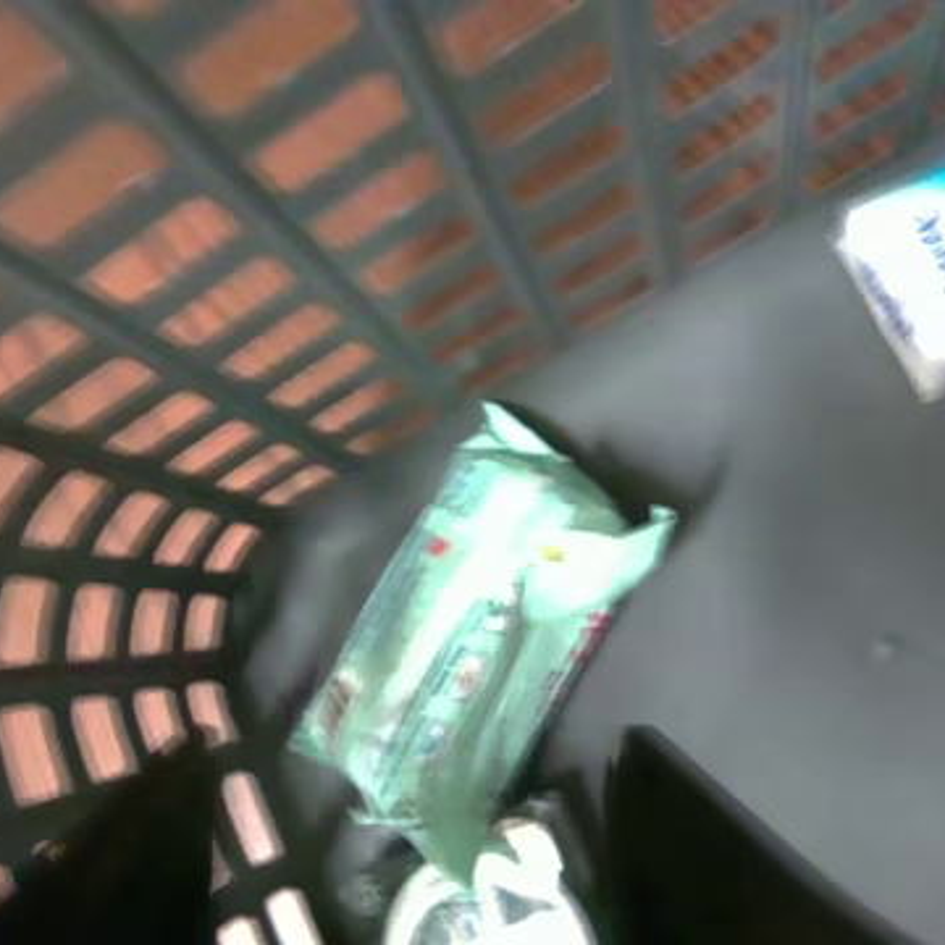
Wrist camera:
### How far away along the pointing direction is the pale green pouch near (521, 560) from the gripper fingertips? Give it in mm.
115 mm

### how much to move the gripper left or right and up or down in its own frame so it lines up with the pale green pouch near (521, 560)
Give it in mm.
right by 29 mm, down by 43 mm

